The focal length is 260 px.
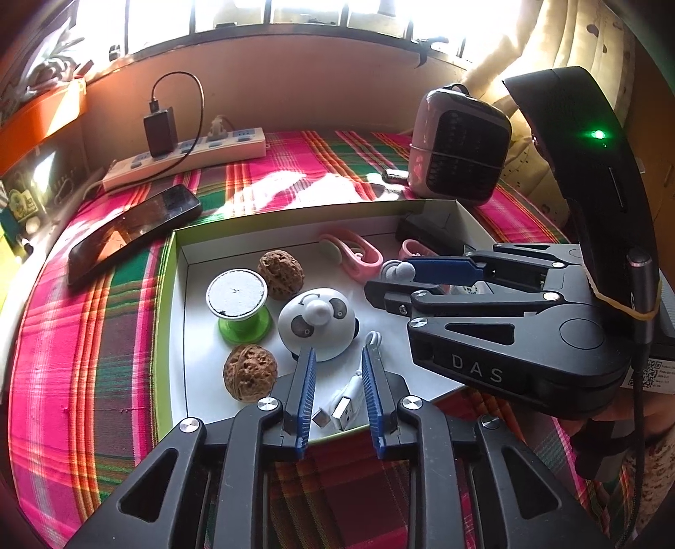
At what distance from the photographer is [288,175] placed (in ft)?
0.932

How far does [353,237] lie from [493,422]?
0.156m

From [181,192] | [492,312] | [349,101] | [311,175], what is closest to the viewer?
[492,312]

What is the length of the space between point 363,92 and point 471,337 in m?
0.513

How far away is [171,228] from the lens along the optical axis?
0.203m

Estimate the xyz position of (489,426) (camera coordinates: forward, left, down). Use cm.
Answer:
(6.1, -4.6, 4.3)

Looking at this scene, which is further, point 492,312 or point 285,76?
point 285,76

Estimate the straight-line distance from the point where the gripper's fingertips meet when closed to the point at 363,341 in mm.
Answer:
31

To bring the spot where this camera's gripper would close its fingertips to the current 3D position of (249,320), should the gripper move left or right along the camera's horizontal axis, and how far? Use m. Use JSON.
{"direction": "left", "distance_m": 0.050}

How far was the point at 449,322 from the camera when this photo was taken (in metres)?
0.089

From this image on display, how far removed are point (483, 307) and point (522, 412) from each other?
0.112 metres

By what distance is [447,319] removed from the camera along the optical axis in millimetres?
92

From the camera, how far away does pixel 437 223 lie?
23.3 centimetres

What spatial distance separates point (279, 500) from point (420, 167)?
304mm

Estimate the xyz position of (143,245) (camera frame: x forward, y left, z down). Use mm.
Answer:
(188, 178, -38)

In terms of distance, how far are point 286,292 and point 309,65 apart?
0.446m

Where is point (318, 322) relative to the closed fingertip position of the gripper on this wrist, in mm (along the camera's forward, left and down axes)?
(8, 10, -16)

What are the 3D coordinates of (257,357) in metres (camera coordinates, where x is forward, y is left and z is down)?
(0.118, 0.038, 0.034)

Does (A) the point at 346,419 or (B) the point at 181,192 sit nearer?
(A) the point at 346,419

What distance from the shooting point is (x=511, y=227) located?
0.916 ft

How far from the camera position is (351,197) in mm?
262

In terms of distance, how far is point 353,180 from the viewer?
29.2 centimetres

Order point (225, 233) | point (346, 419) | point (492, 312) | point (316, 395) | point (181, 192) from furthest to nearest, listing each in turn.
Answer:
point (181, 192)
point (225, 233)
point (316, 395)
point (346, 419)
point (492, 312)

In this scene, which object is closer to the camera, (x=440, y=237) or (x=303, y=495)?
(x=303, y=495)

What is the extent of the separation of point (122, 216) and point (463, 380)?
12.61 inches

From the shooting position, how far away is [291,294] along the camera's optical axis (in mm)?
160

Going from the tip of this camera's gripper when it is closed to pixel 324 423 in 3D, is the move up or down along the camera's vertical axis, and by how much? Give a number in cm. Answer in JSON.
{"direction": "down", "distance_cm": 3.5}
